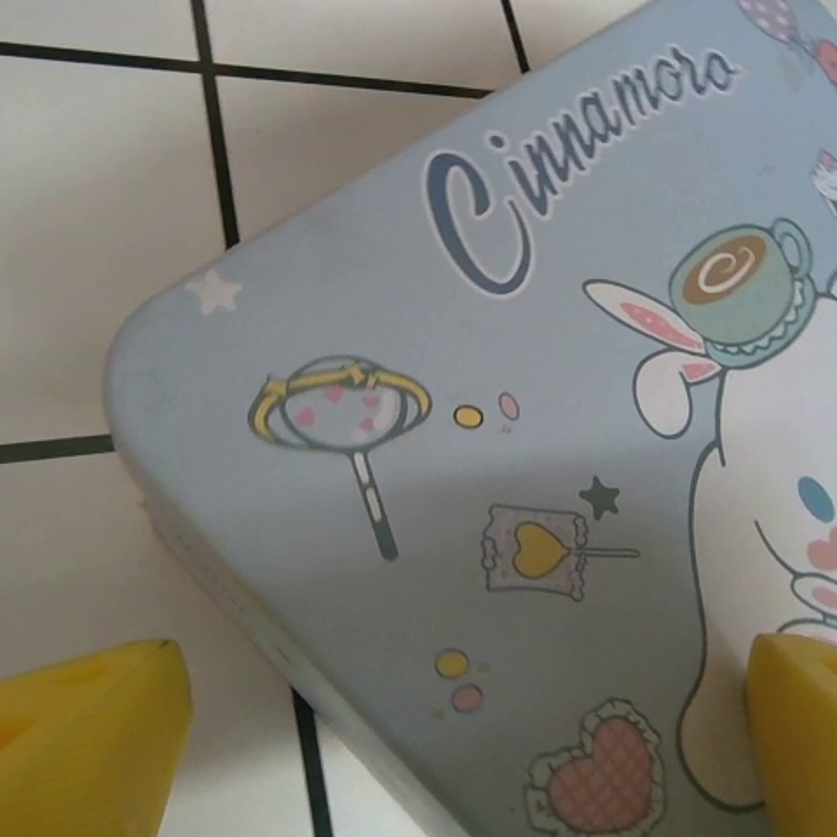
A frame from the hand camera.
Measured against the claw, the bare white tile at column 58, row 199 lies left.
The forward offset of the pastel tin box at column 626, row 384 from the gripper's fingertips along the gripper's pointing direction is 0.024 m.
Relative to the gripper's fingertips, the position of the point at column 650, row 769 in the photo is lower.
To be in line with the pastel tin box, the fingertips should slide 0.024 m to the right.
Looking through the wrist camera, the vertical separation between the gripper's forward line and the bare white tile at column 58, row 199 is 0.049 m up.
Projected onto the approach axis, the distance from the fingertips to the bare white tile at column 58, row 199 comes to 0.091 m.
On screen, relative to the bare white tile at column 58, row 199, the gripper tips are lower.
